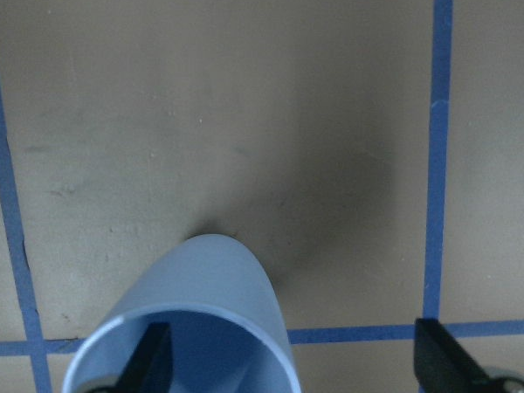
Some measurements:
[request] The cup at [210, 280] - right of the hand or not? (Y/N)
[reply] N
[request] I'd like to know the vertical offset, gripper frame, from my fingers' line to the cup at [210, 280]. Roughly is fine. Reply in plain English.
[reply] Aligning the fingers with the cup at [210, 280], as seen in the wrist camera, takes a vertical move of 2 centimetres up.
